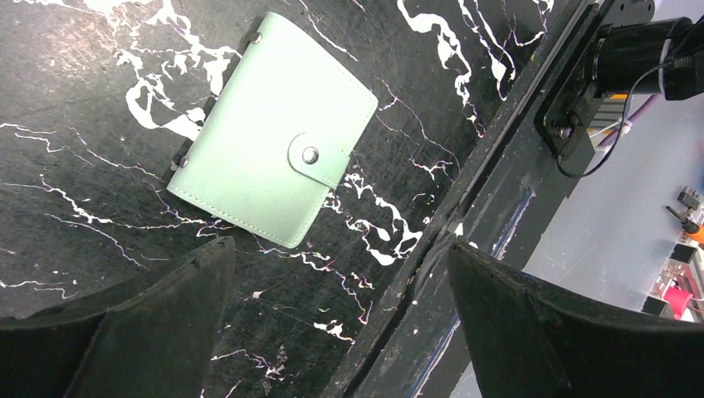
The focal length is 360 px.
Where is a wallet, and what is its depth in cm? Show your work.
Position in the image: (262, 166)
Endpoints: (230, 223), (327, 53)
Size in pixels = √((327 − 230)² + (223 − 53)²) = 196 px
Actual size ≈ 10.3 cm
Distance from the camera = focal length × actual size ÷ size in pixels = 360 × 10.3 ÷ 196 = 18.9 cm
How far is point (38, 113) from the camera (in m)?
0.151
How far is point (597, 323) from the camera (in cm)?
6.2
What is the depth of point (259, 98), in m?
0.180
